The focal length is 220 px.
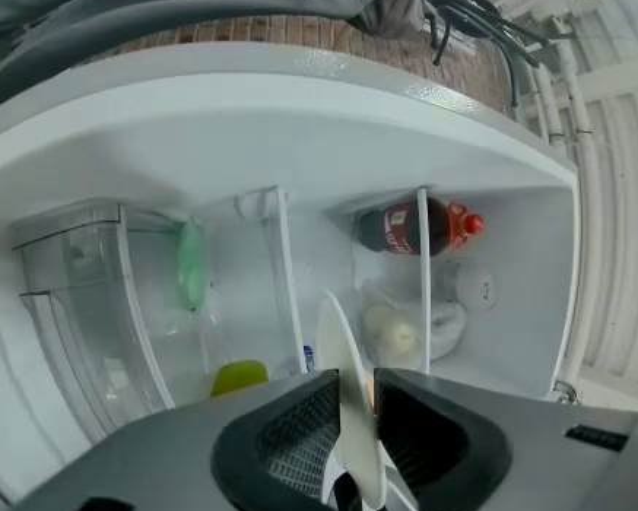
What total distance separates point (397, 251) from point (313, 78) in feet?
1.205

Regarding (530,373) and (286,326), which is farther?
(286,326)

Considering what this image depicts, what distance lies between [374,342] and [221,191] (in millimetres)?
460

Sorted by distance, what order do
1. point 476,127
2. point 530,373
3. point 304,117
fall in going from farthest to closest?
point 530,373, point 476,127, point 304,117

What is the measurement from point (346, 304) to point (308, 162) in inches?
17.98

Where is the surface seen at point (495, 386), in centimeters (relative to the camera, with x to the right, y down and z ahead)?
(36.3, 28.3, 32.9)

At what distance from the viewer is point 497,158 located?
6.00 inches

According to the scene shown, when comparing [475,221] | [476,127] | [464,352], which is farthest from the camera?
[464,352]

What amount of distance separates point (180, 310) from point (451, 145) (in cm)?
45.1

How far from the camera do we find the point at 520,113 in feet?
3.127

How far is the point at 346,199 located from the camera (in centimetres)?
37.7

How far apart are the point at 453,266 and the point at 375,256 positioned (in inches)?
8.12

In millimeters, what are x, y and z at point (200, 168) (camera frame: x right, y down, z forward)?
(-95, -68, 162)

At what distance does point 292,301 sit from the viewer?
24.8 cm

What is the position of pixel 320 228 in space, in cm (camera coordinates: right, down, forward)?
(0.3, -6.7, 54.3)

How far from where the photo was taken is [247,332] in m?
0.504

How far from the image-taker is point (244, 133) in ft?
0.382

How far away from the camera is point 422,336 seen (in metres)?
0.318

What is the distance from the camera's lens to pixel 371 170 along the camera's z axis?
0.207 metres

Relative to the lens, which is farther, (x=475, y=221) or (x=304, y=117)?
(x=475, y=221)

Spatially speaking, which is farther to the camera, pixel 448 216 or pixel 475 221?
pixel 448 216

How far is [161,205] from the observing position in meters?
0.258

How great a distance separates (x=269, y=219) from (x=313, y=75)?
1.390 feet
